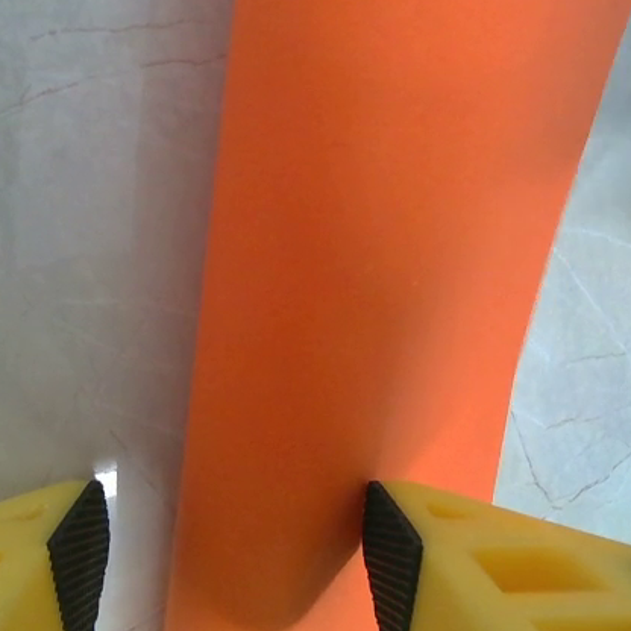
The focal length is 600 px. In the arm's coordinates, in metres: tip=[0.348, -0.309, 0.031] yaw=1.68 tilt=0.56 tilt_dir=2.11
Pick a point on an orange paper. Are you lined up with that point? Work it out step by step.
Orange paper: pixel (417, 70)
Spot straight below the gripper: (217, 493)
Error right in the picture ≈ 0.033 m
Error up in the picture ≈ 0.067 m
Picture right, in the arm's axes = (cos(yaw), sin(yaw)) = (cos(1.68), sin(1.68)) = (-0.109, 0.994)
Picture up, in the arm's axes = (-sin(yaw), cos(yaw)) = (-0.994, -0.109)
Move = error right × picture right + error up × picture up = 0.033 × (-0.109, 0.994) + 0.067 × (-0.994, -0.109) = (-0.070, 0.025) m
New position = tip + move = (0.348, -0.309) + (-0.070, 0.025) = (0.278, -0.284) m
Length of the move = √((-0.070)² + 0.025²) = 0.074 m
Lined up (within 0.02 m)? 0.074 ≥ 0.02, so no
